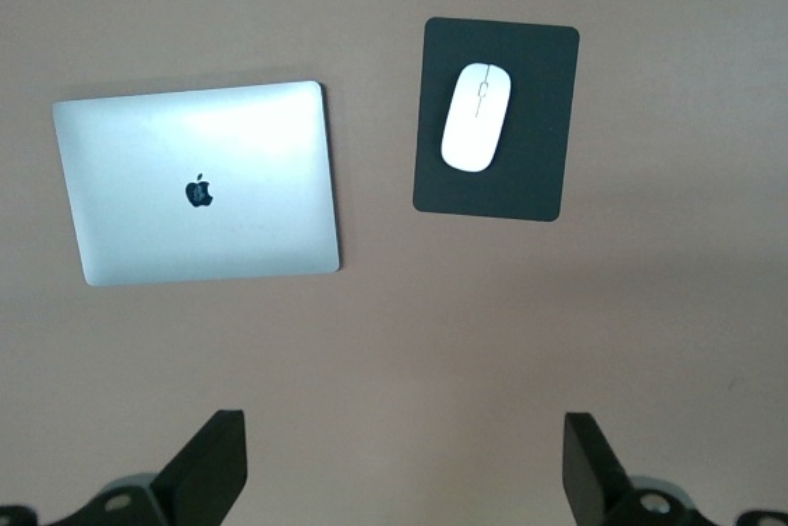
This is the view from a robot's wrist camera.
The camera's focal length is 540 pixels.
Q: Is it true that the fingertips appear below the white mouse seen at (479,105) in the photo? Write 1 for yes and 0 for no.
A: 1.
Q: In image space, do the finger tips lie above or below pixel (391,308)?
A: Below.
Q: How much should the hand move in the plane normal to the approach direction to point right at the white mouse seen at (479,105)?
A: Right by 5.2 centimetres; up by 16.3 centimetres.
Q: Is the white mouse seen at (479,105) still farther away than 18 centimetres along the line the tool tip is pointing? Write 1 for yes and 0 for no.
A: 1
